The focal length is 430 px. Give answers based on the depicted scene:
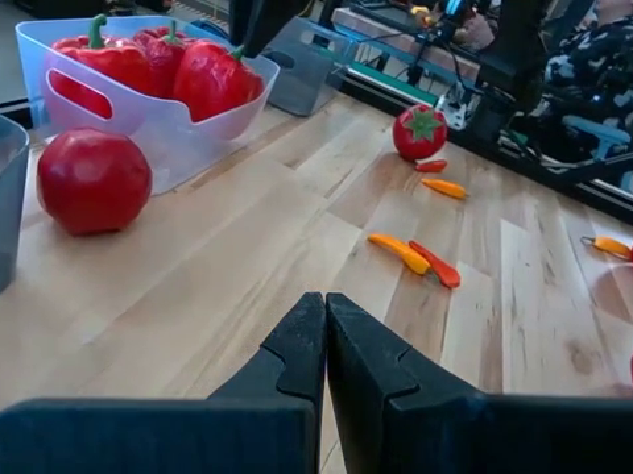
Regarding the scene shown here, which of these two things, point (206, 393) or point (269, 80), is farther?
point (269, 80)

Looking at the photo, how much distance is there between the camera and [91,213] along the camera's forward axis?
9.58 inches

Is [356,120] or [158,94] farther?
[356,120]

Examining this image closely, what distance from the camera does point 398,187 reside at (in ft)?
1.592

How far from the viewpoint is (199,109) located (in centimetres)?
36.4

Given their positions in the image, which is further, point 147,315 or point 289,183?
point 289,183

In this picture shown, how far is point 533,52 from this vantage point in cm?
58.6

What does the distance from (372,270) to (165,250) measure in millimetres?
158

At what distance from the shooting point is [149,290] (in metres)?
0.245

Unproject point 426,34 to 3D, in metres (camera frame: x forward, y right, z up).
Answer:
(1.653, 0.417, 0.771)

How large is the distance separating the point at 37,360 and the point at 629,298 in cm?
52.7

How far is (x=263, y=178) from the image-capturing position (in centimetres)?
39.8

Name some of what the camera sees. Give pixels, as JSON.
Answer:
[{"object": "clear basket", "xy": [161, 125]}]

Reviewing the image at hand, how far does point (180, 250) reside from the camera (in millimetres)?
281

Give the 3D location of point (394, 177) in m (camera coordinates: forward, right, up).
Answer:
(0.506, 0.091, 0.070)

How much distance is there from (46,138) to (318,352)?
0.333m

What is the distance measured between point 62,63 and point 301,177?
0.225 metres

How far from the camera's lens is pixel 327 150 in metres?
0.501
